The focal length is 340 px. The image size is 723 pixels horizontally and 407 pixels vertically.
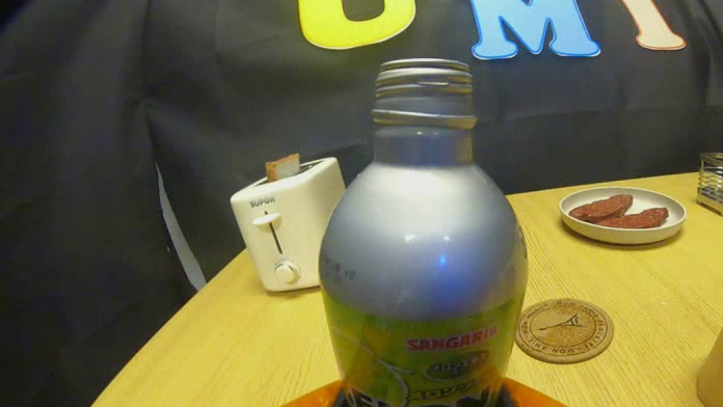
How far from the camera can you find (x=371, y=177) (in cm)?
9.0

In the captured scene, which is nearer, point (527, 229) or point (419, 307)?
point (419, 307)

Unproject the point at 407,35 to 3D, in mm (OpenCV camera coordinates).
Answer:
(77, -411, 635)

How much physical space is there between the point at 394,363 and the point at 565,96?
0.761 metres

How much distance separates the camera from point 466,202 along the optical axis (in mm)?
79

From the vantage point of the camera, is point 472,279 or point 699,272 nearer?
point 472,279

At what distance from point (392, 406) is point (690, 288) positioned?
0.315 metres

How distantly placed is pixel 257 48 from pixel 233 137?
23.9 centimetres

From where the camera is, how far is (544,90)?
2.047 feet

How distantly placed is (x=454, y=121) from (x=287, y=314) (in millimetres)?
340

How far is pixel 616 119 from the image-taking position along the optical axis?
60.6 centimetres

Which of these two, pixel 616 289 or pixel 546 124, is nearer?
pixel 616 289

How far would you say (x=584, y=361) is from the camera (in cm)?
17.3

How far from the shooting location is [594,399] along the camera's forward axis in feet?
0.450

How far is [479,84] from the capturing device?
64.4 cm

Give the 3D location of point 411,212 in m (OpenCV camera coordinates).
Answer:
(0.012, 0.002, 0.078)

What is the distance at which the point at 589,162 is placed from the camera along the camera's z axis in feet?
2.119
